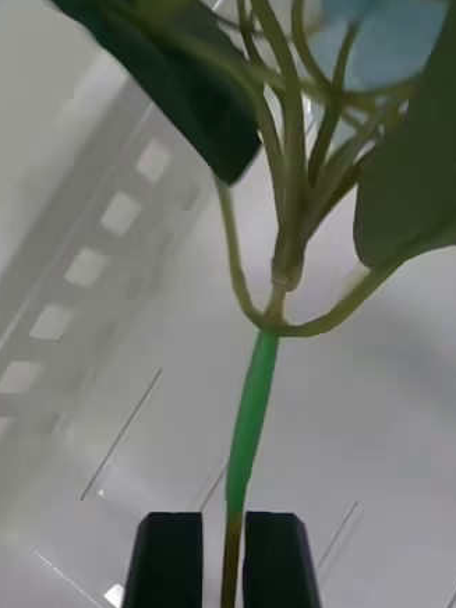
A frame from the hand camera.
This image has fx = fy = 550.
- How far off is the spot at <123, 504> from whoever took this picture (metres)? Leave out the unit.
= 0.265
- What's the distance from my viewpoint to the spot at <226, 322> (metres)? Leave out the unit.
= 0.263
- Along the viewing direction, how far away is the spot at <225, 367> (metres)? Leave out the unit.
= 0.261
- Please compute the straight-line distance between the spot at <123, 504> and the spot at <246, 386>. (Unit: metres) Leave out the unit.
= 0.080
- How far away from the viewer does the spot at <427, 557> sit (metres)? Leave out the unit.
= 0.238
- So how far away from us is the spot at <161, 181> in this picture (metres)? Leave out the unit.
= 0.238
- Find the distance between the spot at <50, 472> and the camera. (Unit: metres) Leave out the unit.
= 0.267
